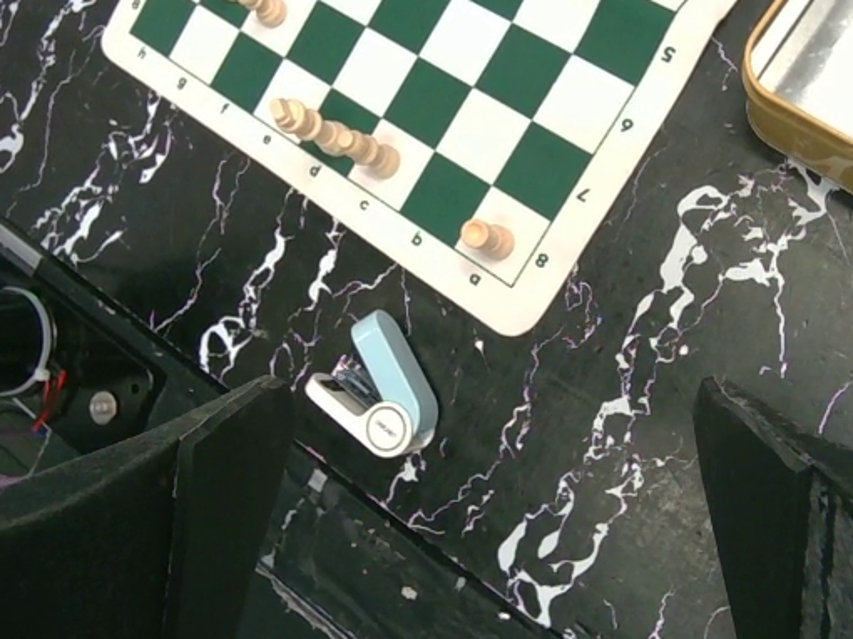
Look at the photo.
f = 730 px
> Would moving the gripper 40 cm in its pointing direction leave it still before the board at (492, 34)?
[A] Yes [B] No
B
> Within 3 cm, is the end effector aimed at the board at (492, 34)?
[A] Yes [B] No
B
